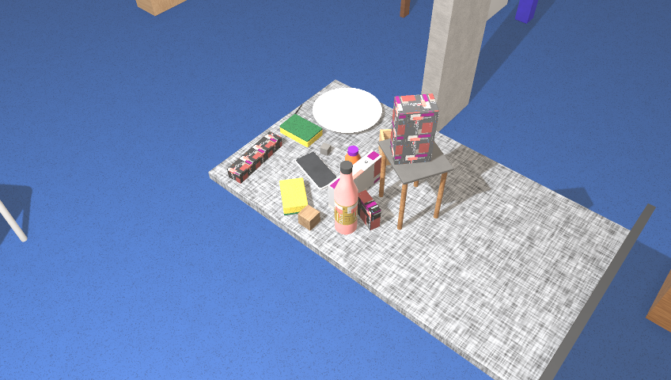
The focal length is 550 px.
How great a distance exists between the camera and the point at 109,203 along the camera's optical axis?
269.6 cm

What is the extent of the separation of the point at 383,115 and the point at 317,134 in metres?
0.24

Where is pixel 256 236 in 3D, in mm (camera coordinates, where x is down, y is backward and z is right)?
(216, -2552, -367)

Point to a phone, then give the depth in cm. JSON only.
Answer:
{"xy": [316, 170], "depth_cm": 158.6}

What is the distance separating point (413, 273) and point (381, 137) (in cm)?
42.5

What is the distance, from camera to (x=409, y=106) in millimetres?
1232

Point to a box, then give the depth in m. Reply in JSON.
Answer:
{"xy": [254, 157], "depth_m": 1.585}

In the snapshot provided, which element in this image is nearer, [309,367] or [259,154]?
[259,154]

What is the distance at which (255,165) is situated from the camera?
5.219 feet

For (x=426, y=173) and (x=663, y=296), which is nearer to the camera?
(x=426, y=173)

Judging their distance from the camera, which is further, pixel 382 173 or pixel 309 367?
pixel 309 367

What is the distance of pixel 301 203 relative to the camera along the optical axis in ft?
4.82

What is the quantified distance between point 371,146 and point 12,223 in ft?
5.78

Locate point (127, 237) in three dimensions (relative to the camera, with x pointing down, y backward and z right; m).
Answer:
(0.220, -2.555, -0.970)

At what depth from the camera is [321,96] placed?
179.5 cm

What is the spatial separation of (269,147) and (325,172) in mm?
184

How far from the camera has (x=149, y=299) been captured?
2332mm

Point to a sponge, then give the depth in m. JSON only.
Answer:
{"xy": [301, 130], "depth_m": 1.671}

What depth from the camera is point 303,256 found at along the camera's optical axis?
8.120 ft

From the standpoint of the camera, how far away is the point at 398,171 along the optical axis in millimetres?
1320
